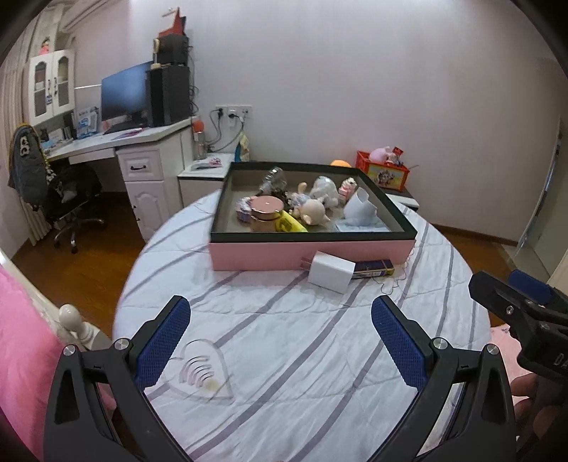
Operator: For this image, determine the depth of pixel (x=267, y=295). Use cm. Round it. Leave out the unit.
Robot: 25
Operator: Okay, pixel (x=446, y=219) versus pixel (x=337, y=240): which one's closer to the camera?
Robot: pixel (x=337, y=240)
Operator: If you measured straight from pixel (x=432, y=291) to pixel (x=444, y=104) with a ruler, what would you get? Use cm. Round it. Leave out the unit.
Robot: 163
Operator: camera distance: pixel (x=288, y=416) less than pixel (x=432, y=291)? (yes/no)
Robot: yes
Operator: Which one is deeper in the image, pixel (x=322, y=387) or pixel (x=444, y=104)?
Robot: pixel (x=444, y=104)
